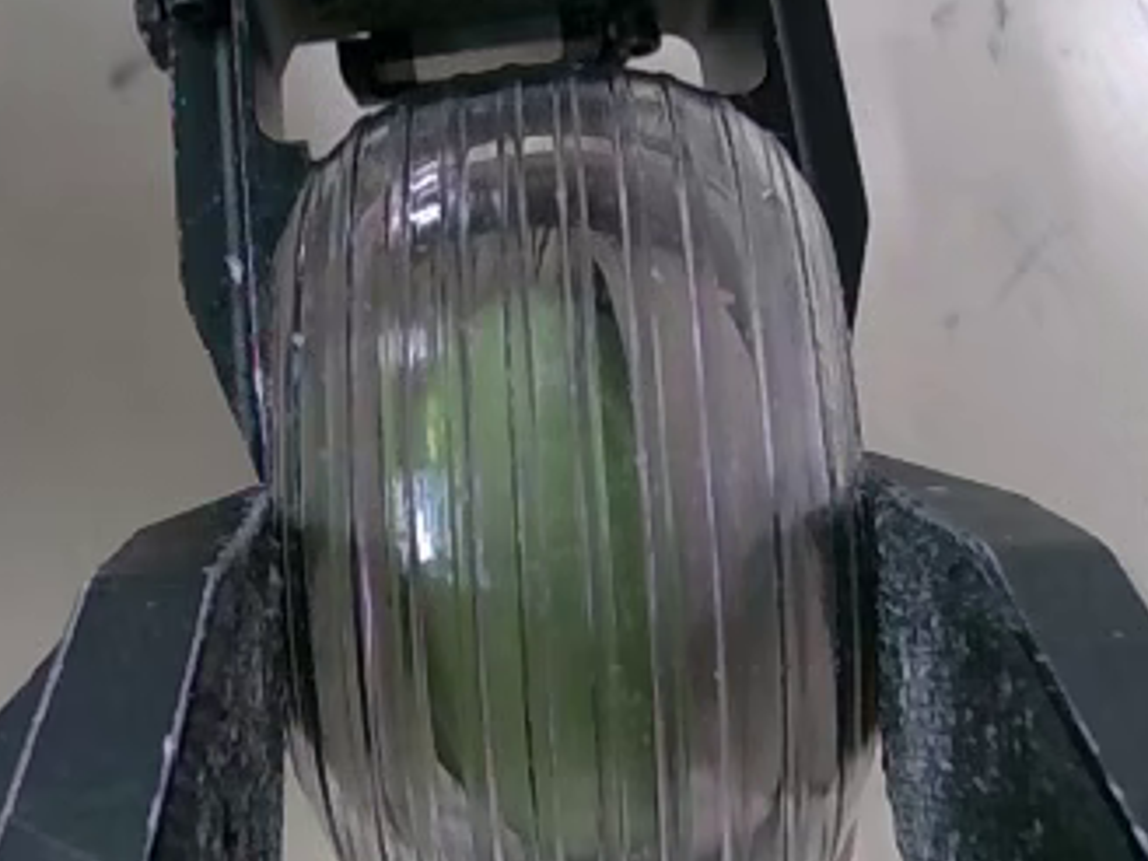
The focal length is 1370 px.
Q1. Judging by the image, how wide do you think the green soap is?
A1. about 0.015 metres

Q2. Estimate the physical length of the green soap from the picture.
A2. about 0.035 metres

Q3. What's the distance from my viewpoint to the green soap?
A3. about 0.085 metres

